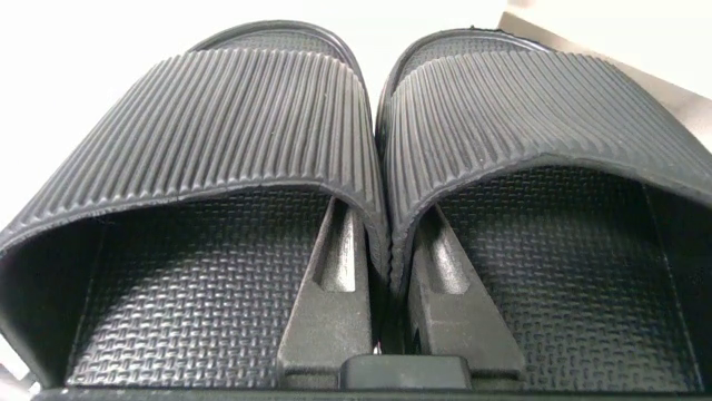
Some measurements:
Tell me the distance from the viewpoint to the surface at (596, 209).
~12.2 centimetres
